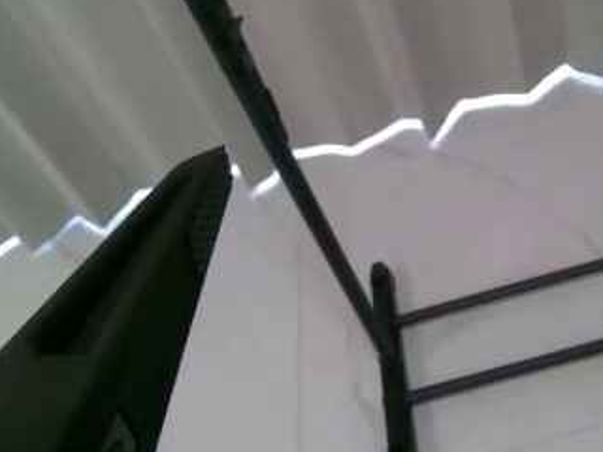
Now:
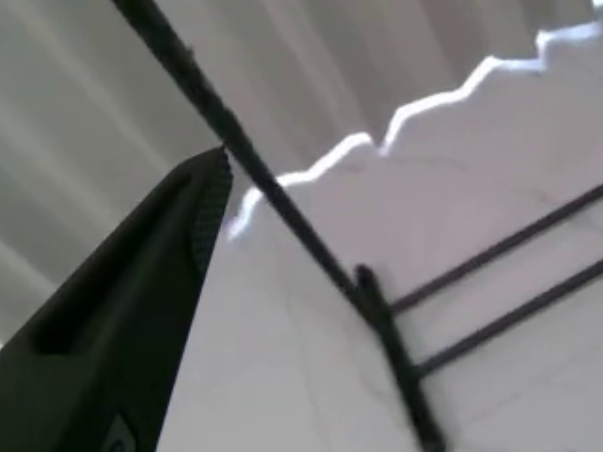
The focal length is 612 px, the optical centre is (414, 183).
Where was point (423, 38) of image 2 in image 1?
[501, 35]
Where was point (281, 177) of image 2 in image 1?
[323, 146]
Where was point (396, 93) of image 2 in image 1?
[460, 86]
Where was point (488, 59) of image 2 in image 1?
[564, 67]
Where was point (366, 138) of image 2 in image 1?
[419, 125]
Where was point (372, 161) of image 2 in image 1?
[420, 150]
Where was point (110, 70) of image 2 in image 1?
[170, 3]
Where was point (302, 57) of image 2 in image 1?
[370, 29]
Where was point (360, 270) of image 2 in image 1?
[377, 267]
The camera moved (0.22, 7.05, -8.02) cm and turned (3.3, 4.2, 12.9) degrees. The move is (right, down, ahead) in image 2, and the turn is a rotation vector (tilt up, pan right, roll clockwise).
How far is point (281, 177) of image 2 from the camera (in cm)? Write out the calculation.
Same point in image 1: (323, 146)
Lens distortion: small
Corrected for the turn = (323, 146) rotated by (-3.3, -4.2, -12.9) degrees = (275, 207)
Shift in y = 207 − 177 = 30 px
Pixels from centre = 207 − 183 = 24 px
Depth = (focal length × move down − pixels from centre × move ahead) / shift = (612 × 7.05 − 24 × (-8.02)) / 30 = (4314.6 − (-192.48)) / 30 = 4507.08 / 30 = 150.2 cm
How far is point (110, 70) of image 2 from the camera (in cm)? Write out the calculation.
Same point in image 1: (170, 3)
Lens distortion: small
Corrected for the turn = (170, 3) rotated by (-3.3, -4.2, -12.9) degrees = (89, 100)
Shift in y = 100 − 70 = 30 px
Pixels from centre = 100 − 183 = -83 px
Depth = (focal length × move down − pixels from centre × move ahead) / shift = (612 × 7.05 − (-83) × (-8.02)) / 30 = (4314.6 − 665.66) / 30 = 3648.94 / 30 = 121.6 cm
